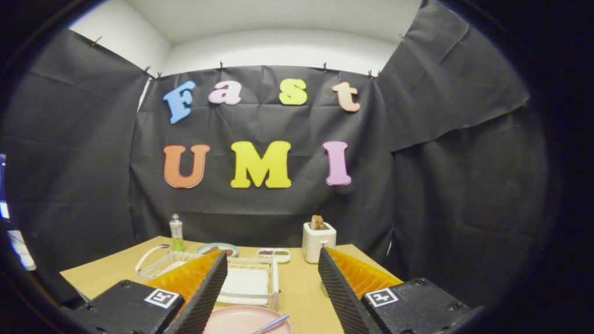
depth at the point at (393, 121) ... 1136 millimeters
the point at (379, 254) distance from viewpoint ... 1053 millimeters
closest between the point at (398, 171) and the wooden table near (304, 307) ... The wooden table near (304, 307)
distance camera to the point at (343, 169) ... 1130 millimeters
the point at (341, 70) range from camera ... 1316 millimeters
the point at (162, 88) camera range ... 1031 millimeters
